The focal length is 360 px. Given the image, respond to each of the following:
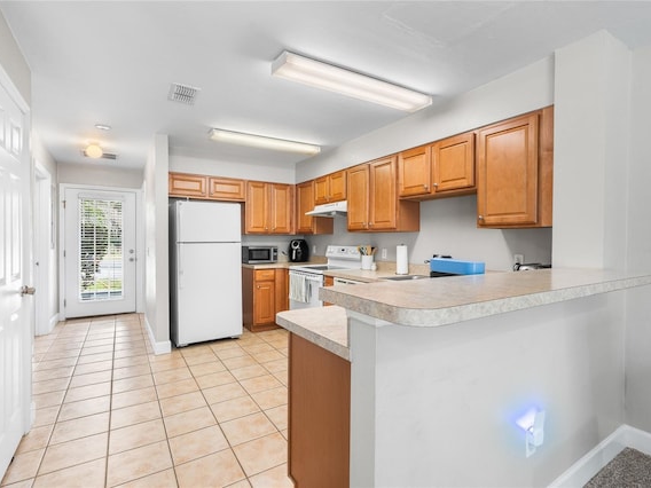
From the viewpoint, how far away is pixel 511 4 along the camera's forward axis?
169cm

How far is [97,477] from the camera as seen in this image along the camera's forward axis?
191cm

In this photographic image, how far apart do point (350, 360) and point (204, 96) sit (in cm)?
265

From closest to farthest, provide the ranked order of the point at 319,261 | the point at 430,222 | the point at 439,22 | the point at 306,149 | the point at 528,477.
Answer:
the point at 528,477, the point at 439,22, the point at 430,222, the point at 306,149, the point at 319,261

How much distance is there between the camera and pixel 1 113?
188 cm

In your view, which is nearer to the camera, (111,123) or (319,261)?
(111,123)

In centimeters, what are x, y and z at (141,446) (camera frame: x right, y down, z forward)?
(-109, 120, 218)

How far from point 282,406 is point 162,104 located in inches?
105

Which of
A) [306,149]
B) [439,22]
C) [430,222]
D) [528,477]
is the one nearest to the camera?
[528,477]

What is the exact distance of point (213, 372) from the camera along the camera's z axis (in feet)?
11.0

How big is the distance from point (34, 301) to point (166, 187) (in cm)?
237

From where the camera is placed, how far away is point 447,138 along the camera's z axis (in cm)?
293

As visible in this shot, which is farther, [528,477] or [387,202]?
[387,202]

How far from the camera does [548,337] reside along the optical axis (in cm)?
156

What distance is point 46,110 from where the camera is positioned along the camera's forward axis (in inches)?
130

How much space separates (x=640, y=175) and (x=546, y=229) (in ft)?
2.02

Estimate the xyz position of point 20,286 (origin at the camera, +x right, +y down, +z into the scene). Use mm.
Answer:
(-1780, 251, 2171)

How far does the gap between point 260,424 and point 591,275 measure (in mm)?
2124

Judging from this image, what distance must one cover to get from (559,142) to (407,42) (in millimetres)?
1088

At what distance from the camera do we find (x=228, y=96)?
2938mm

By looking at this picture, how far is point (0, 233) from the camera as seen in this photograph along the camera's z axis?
1.84 m

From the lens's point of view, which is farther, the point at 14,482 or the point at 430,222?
the point at 430,222

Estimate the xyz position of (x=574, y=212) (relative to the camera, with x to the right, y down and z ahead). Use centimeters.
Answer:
(145, -18, 201)
